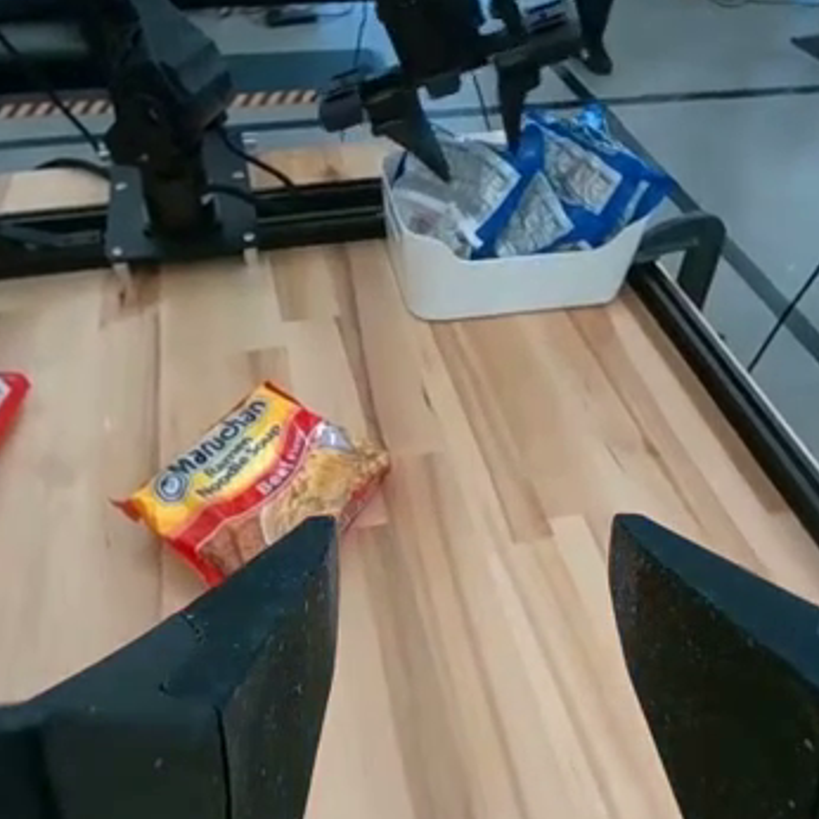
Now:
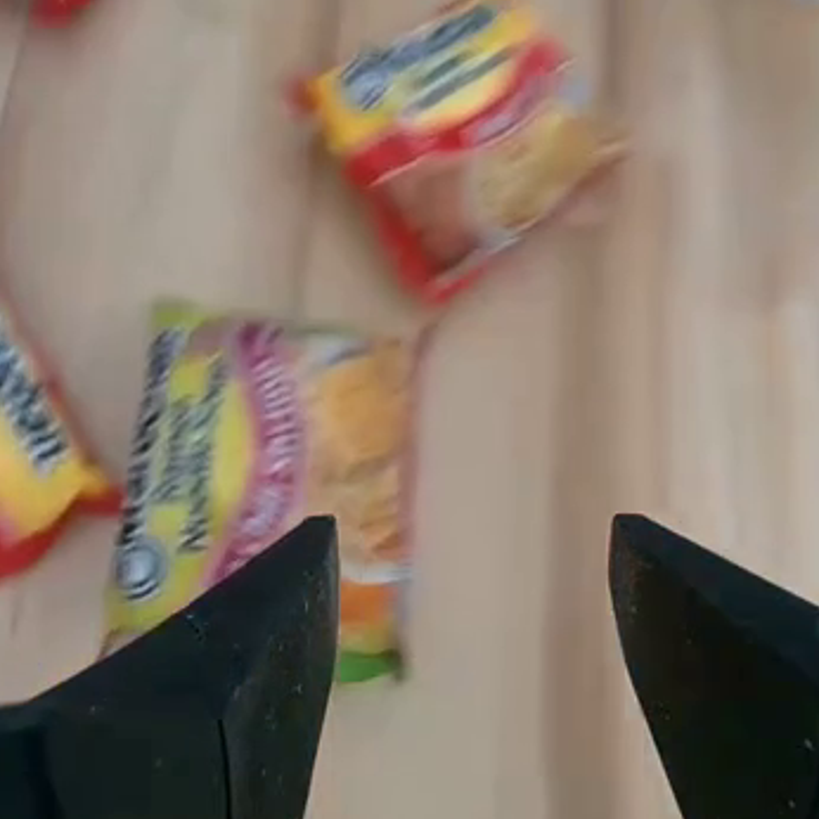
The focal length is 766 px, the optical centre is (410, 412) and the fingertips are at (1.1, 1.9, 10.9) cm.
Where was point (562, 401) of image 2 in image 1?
[387, 662]
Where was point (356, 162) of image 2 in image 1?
[179, 539]
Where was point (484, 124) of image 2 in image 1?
[268, 481]
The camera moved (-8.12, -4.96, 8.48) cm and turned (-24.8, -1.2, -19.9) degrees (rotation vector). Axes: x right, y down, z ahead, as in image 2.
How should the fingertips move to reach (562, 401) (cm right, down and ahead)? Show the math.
Match in image 1: (387, 662)
Lens distortion: small
Without the rotation = (387, 662) rotated by (24.8, 1.2, 19.9) degrees = (380, 309)
Shift in x = 380 - 562 = -182 px
Pixels from centre = 380 - 410 = -30 px
Depth = (focal length * move right - pixels from centre * move ahead) / shift = (766 * (-8.12) - (-30) * 8.48) / (-182) = (-6219.92 - (-254.4)) / (-182) = -5965.52 / (-182) = 32.8 cm
Right of the camera = (x - centre x) * depth / focal length = (562 - 410) * 32.8 / 766 = 6.5 cm
Down from the camera = (y - centre y) * depth / focal length = (401 - 412) * 32.8 / 766 = -0.5 cm
From the fingertips = (right, down, depth) - fingertips = (6.5, -0.5, 32.8) - (1.1, 1.9, 10.9) = (5.4, -2.4, 21.9) cm
Between the fingers? no
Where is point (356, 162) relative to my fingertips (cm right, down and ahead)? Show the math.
Match in image 1: (179, 539)
Lens distortion: small
Without the rotation = (179, 539) rotated by (24.8, 1.2, 19.9) degrees = (215, 119)
Shift in x = 215 - 356 = -141 px
Pixels from centre = 215 - 410 = -195 px
Depth = (focal length * move right - pixels from centre * move ahead) / shift = (766 * (-8.12) - (-195) * 8.48) / (-141) = (-6219.92 - (-1653.6)) / (-141) = -4566.32 / (-141) = 32.4 cm
Right of the camera = (x - centre x) * depth / focal length = (356 - 410) * 32.4 / 766 = -2.3 cm
Down from the camera = (y - centre y) * depth / focal length = (162 - 412) * 32.4 / 766 = -10.6 cm
From the fingertips = (right, down, depth) - fingertips = (-2.3, -10.6, 32.4) - (1.1, 1.9, 10.9) = (-3.4, -12.5, 21.5) cm
Between the fingers? no
